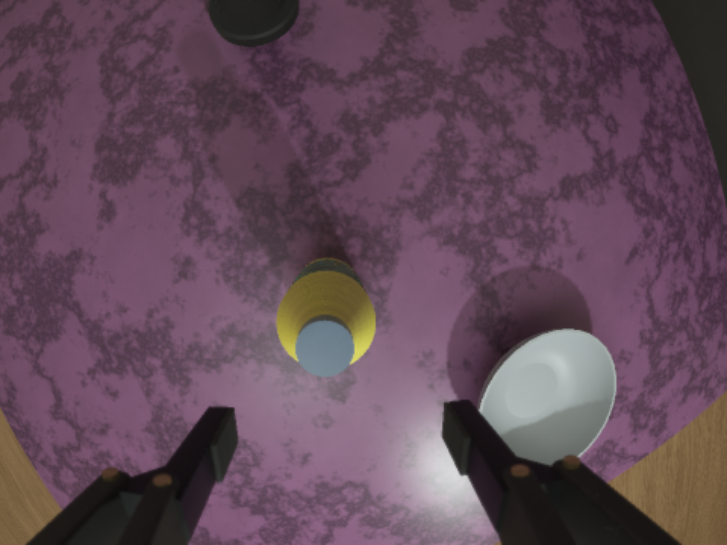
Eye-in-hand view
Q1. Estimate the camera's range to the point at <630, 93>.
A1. Approx. 15 in

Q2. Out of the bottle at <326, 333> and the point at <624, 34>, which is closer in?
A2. The bottle at <326, 333>

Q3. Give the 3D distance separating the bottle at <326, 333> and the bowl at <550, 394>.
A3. Approx. 13 in

